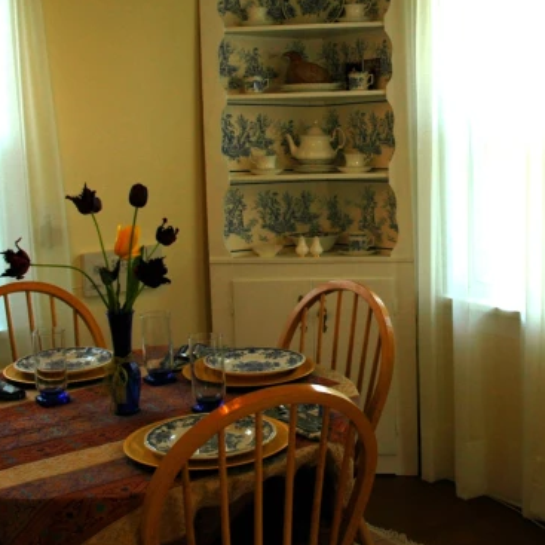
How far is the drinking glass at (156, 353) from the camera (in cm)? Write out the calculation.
Endpoints: (154, 311), (160, 385)
Actual size ~ 18.3 cm
Size in the image = sqrt((160 - 154)**2 + (385 - 311)**2) = 74 px
Focal length ~ 950 px
Distance from the camera = focal length * actual size / size in the image = 950 * 18.3 / 74 = 234.9 cm
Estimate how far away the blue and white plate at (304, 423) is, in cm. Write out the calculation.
Endpoints: (266, 413), (323, 420)
Actual size ~ 12.6 cm
Size in the image = sqrt((323 - 266)**2 + (420 - 413)**2) = 57 px
Distance from the camera = focal length * actual size / size in the image = 950 * 12.6 / 57 = 210.0 cm
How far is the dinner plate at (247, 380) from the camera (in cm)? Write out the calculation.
Endpoints: (182, 377), (312, 371)
Actual size ~ 32.5 cm
Size in the image = sqrt((312 - 182)**2 + (377 - 371)**2) = 130 px
Distance from the camera = focal length * actual size / size in the image = 950 * 32.5 / 130 = 237.5 cm
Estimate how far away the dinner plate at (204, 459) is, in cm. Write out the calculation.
Endpoints: (125, 439), (287, 446)
Actual size ~ 32.5 cm
Size in the image = sqrt((287 - 125)**2 + (446 - 439)**2) = 162 px
Distance from the camera = focal length * actual size / size in the image = 950 * 32.5 / 162 = 190.6 cm
